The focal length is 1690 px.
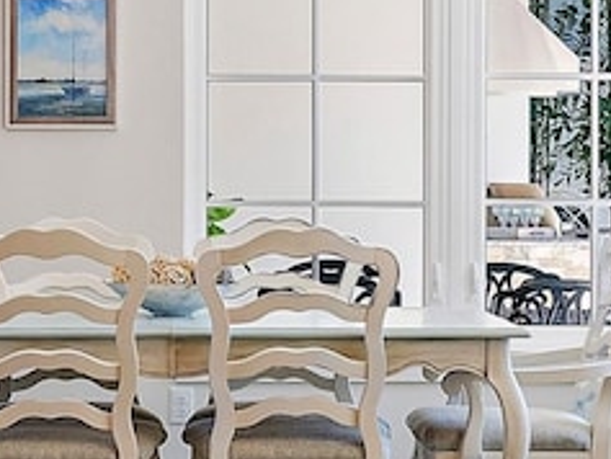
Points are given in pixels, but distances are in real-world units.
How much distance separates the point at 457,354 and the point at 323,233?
1.83 ft

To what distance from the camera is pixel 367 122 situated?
5.67 m

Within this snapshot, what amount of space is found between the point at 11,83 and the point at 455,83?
57.4 inches

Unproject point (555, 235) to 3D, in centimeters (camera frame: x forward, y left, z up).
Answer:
(574, -83, -2)

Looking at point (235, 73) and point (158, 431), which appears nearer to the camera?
point (158, 431)

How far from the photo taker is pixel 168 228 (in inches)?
215

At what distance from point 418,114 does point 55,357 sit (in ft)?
6.56

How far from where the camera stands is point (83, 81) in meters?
5.43

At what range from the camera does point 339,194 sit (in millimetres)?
5660

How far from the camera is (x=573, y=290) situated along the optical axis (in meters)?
5.79

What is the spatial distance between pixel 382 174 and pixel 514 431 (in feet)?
4.85

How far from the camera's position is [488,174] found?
5692 mm

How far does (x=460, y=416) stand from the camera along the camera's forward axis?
4628 millimetres

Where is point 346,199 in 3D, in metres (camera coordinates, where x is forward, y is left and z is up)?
(5.66, -0.14, 0.10)

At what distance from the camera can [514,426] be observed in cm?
441

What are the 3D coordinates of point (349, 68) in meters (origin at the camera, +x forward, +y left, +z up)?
(5.67, -0.14, 0.54)

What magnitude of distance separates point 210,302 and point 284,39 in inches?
69.6

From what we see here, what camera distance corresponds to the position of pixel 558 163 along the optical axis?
573 cm

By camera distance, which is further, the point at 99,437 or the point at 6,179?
the point at 6,179

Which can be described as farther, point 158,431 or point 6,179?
point 6,179

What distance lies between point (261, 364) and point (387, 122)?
169 centimetres
